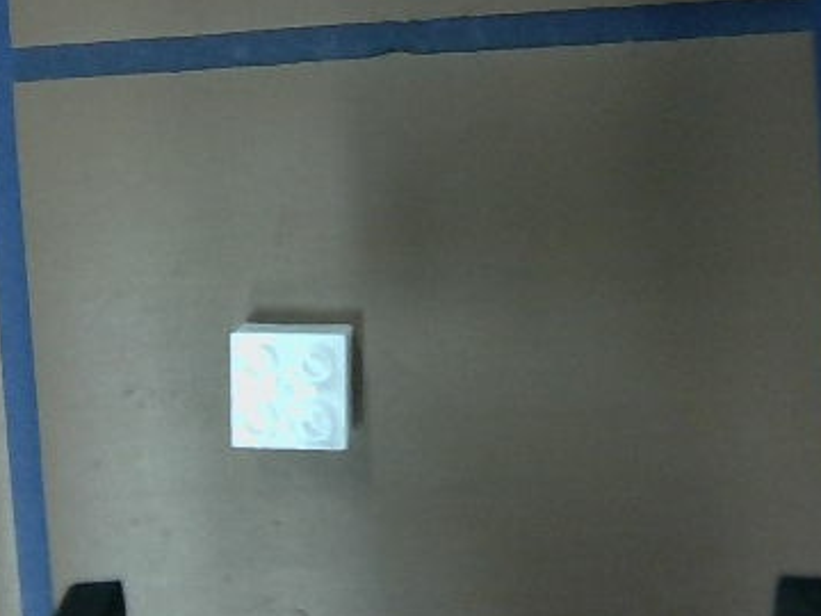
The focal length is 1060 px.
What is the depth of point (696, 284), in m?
0.302
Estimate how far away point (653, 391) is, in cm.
30.4
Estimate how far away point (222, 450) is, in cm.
31.4
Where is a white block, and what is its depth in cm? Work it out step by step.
Pixel: (288, 368)
Edges: (289, 449), (292, 328)
Apparent size = √((292 - 289)² + (449 - 328)²) = 121 px
Actual size ≈ 3.3 cm
Distance = focal length × actual size / apparent size = 1060 × 3.3 / 121 = 28.9 cm
